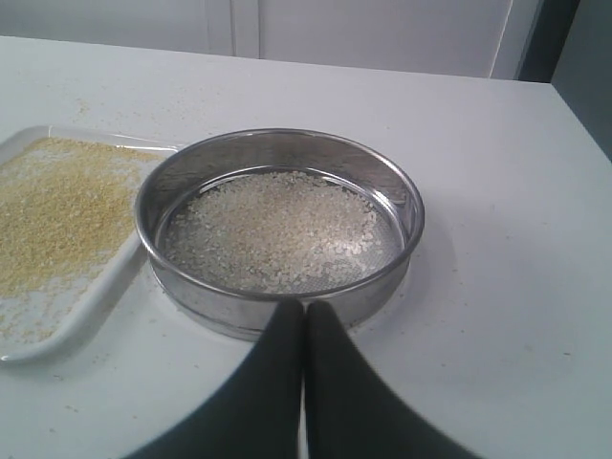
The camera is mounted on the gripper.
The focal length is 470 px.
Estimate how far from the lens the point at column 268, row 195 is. About 42.4cm
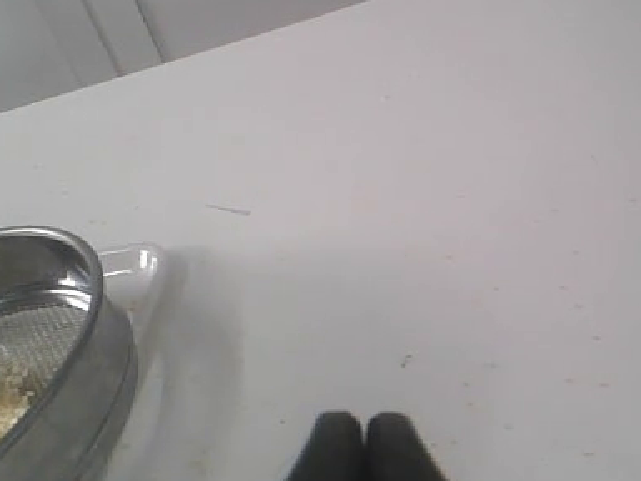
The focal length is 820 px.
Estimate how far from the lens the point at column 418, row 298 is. About 38.4cm
